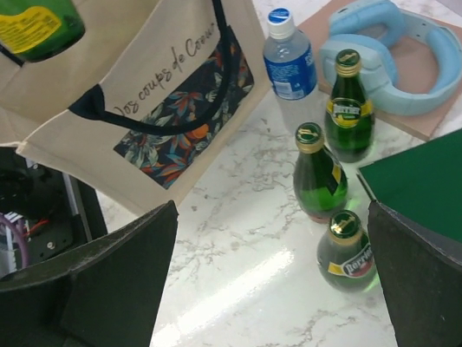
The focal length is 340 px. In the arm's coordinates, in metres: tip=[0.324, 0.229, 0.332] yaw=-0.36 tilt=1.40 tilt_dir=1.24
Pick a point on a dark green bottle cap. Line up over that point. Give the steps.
Dark green bottle cap: pixel (348, 61)
Where the gripper would land: (320, 309)
Gap right in the image: about 0.058 m
Gap up in the image: about 0.213 m
Image right, in the arm's axes = (cos(yaw), sin(yaw)) = (cos(-0.36), sin(-0.36)) = (0.936, -0.352)
Image up, in the arm's axes = (-sin(yaw), cos(yaw)) = (0.352, 0.936)
Move = gap right * image right + gap up * image up = 0.058 * (0.936, -0.352) + 0.213 * (0.352, 0.936) = (0.129, 0.179) m
Goal = tip + move = (0.324, 0.229) + (0.129, 0.179) = (0.453, 0.408) m
Length of the move = sqrt(0.129^2 + 0.179^2) = 0.221 m
Lined up before moving (within 0.02 m)? 0.221 >= 0.02, so no
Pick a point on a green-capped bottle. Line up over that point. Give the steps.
Green-capped bottle: pixel (321, 186)
Where the gripper would land: (320, 309)
Gap right in the image: about 0.017 m
Gap up in the image: about 0.110 m
Image right, in the arm's axes = (cos(yaw), sin(yaw)) = (cos(-0.36), sin(-0.36)) = (0.936, -0.352)
Image up, in the arm's axes = (-sin(yaw), cos(yaw)) = (0.352, 0.936)
Move = gap right * image right + gap up * image up = 0.017 * (0.936, -0.352) + 0.110 * (0.352, 0.936) = (0.055, 0.097) m
Goal = tip + move = (0.324, 0.229) + (0.055, 0.097) = (0.379, 0.326) m
Length of the move = sqrt(0.055^2 + 0.097^2) = 0.112 m
Lined up before moving (within 0.02 m)? 0.112 >= 0.02, so no
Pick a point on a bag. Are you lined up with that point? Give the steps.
Bag: pixel (162, 78)
Where the gripper would land: (320, 309)
Gap right in the image: about -0.159 m
Gap up in the image: about 0.240 m
Image right, in the arm's axes = (cos(yaw), sin(yaw)) = (cos(-0.36), sin(-0.36)) = (0.936, -0.352)
Image up, in the arm's axes = (-sin(yaw), cos(yaw)) = (0.352, 0.936)
Move = gap right * image right + gap up * image up = -0.159 * (0.936, -0.352) + 0.240 * (0.352, 0.936) = (-0.064, 0.281) m
Goal = tip + move = (0.324, 0.229) + (-0.064, 0.281) = (0.260, 0.510) m
Length of the move = sqrt((-0.064)^2 + 0.281^2) = 0.288 m
Lined up (within 0.02 m)? 0.288 >= 0.02, so no
